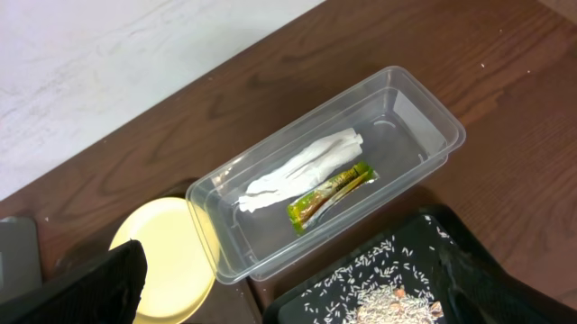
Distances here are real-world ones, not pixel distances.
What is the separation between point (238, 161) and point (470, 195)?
31.0 centimetres

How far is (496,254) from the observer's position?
35.5 cm

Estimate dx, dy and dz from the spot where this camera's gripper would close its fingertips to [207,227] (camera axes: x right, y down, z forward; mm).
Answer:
(-99, 50, 276)

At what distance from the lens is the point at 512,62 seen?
0.439 m

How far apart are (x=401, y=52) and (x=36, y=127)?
0.619 m

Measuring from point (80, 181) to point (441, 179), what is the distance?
2.012 feet

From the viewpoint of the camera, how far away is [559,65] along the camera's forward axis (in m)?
0.422

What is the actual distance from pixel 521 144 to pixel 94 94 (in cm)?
65.5

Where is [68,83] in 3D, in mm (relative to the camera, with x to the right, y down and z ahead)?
(-338, -120, 450)

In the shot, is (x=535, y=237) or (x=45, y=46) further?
(x=45, y=46)

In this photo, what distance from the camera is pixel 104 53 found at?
1.446 ft

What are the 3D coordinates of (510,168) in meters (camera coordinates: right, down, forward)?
(0.300, 0.011, 0.386)

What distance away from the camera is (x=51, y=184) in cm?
55.3

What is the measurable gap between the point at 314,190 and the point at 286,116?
5.80 inches

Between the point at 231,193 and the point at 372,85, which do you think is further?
the point at 231,193

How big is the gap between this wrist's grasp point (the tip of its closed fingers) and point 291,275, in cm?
32.9

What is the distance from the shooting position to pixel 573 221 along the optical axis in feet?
1.148

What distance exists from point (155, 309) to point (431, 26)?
629 millimetres

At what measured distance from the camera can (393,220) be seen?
39.7 centimetres

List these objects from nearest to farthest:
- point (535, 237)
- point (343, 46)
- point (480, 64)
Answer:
point (535, 237) → point (480, 64) → point (343, 46)

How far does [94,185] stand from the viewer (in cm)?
53.0

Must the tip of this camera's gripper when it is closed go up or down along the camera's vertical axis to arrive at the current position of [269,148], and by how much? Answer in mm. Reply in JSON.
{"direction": "up", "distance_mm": 52}

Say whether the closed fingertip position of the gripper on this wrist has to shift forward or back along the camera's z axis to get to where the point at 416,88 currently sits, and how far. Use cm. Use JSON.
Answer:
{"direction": "forward", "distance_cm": 25.4}

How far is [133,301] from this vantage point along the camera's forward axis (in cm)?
8.9

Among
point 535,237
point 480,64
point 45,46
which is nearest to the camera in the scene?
point 535,237

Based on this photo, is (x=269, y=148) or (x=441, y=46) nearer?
(x=269, y=148)

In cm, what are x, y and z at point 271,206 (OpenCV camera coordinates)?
(-2.1, 6.8, 43.3)
